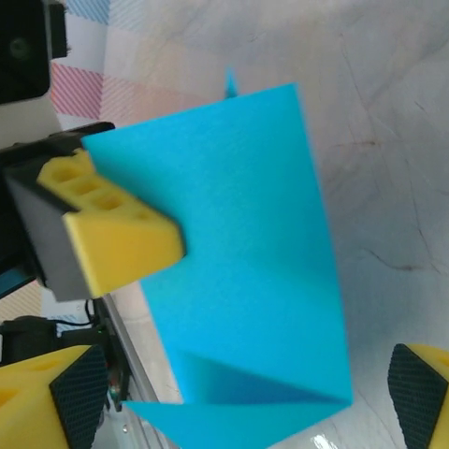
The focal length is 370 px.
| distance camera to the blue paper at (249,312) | 0.127 m |
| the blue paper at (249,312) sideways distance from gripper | right by 0.001 m |
